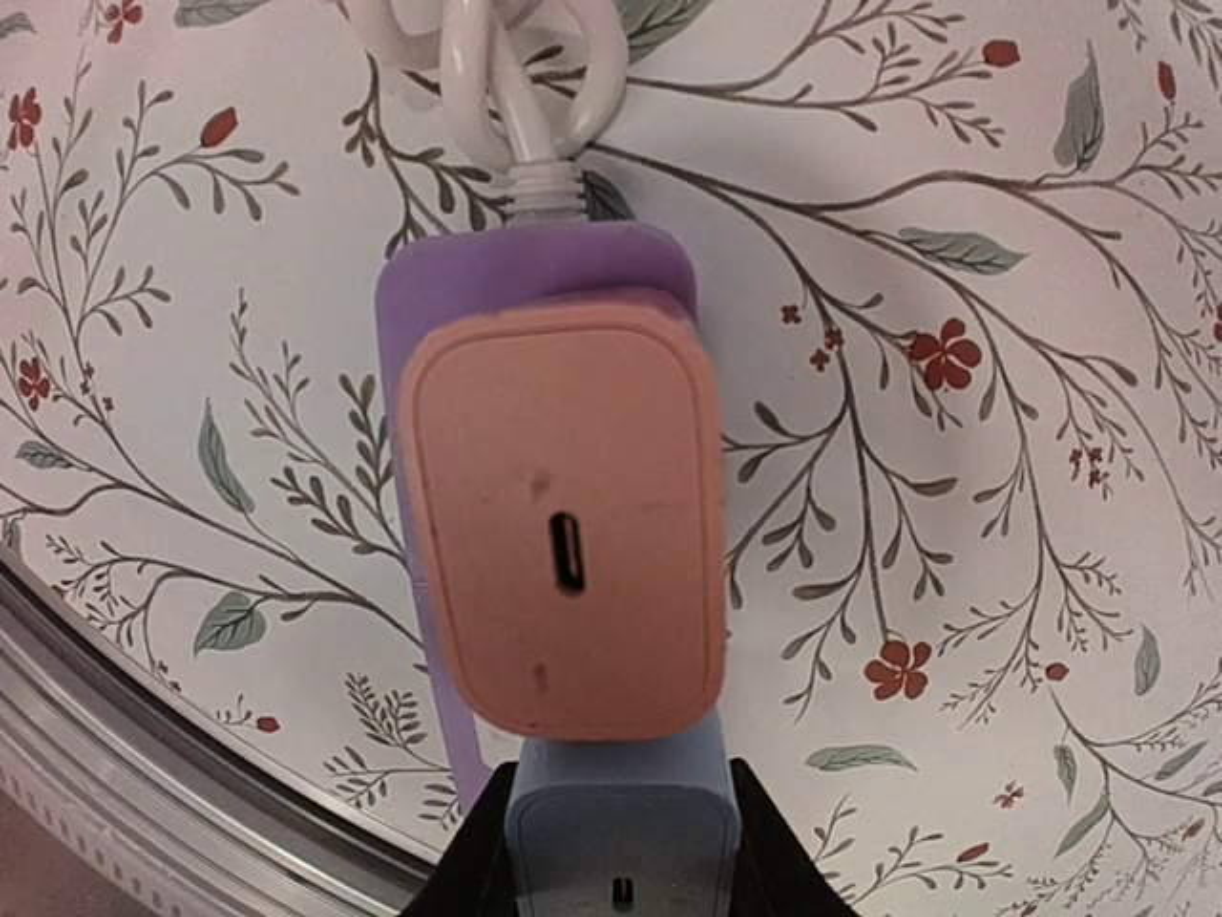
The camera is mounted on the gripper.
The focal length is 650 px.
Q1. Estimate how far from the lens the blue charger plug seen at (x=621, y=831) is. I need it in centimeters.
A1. 6.7

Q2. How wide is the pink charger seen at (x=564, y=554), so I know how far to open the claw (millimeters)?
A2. 30

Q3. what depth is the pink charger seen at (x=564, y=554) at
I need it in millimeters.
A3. 64

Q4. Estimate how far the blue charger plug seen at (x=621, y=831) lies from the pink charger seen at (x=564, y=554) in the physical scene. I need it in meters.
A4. 0.035

